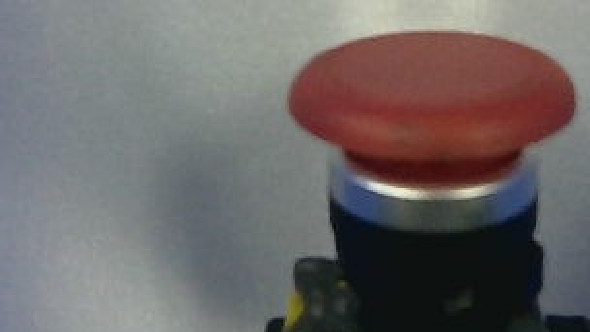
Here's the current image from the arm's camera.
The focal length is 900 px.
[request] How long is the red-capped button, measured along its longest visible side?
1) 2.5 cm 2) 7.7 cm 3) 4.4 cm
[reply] 3
